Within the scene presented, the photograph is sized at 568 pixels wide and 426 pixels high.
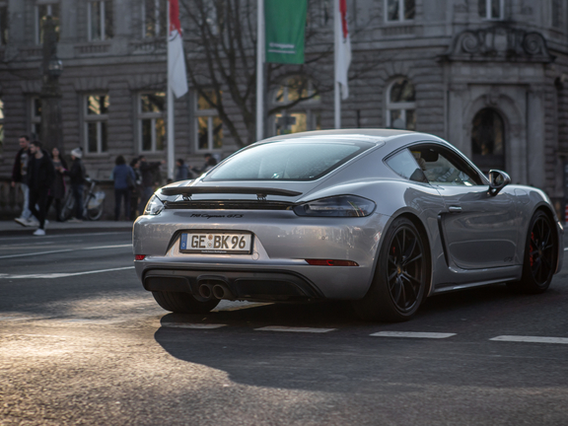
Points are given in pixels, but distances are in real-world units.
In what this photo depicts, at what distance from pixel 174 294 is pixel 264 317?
647 millimetres

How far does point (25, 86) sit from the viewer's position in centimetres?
4489

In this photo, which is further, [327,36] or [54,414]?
[327,36]

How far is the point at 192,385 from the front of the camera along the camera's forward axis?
4342mm

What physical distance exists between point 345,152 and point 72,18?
132 feet

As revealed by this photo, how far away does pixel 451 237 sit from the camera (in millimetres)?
6825

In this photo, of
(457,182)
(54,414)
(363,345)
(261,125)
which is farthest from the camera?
(261,125)

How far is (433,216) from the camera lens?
6.62m

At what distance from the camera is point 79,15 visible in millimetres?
44432

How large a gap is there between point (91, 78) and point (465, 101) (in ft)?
55.6

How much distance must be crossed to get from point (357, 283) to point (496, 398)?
1.93 metres

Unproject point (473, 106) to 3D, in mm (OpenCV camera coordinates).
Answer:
(7332, -4133, 37675)

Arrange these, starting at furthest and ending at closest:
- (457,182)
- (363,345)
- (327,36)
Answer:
(327,36) → (457,182) → (363,345)

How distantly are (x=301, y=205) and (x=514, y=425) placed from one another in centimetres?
251

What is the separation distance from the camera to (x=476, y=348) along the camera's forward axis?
5.31 m

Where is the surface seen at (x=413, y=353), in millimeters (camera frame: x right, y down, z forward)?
(683, 740, 5140)

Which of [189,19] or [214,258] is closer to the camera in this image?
[214,258]

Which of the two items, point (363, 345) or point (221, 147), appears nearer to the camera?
point (363, 345)

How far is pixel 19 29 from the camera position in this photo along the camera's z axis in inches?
1793

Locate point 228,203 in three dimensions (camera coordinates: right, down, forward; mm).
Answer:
(-343, -58, 6022)

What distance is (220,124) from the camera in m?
42.0

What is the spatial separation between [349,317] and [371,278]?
0.74m

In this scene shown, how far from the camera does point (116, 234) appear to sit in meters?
19.5
